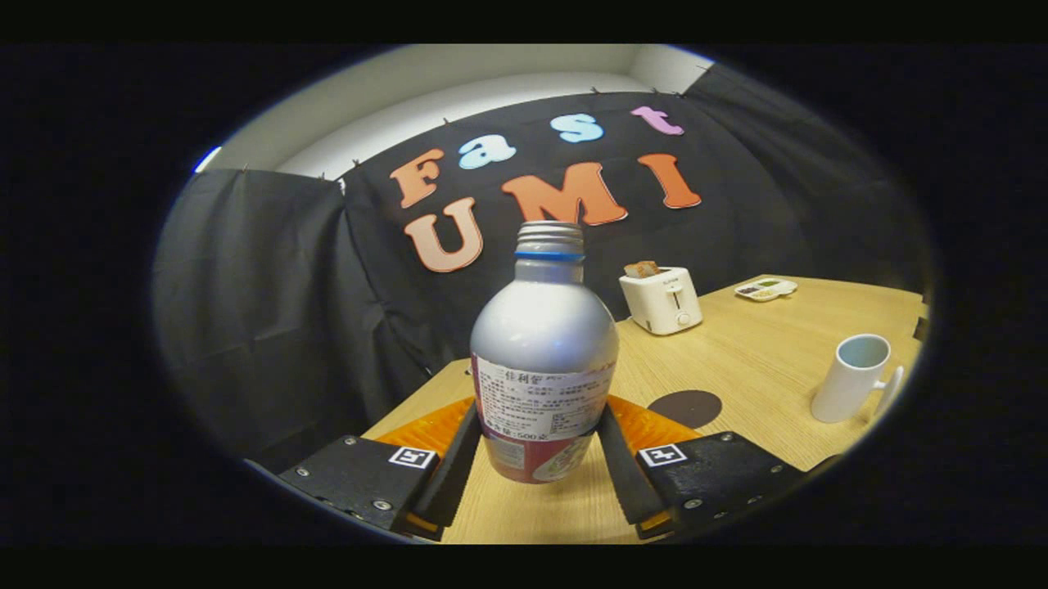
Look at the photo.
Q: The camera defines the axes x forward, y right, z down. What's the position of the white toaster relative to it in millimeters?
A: 519, 273, -24
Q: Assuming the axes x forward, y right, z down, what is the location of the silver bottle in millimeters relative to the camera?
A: 93, 5, 14
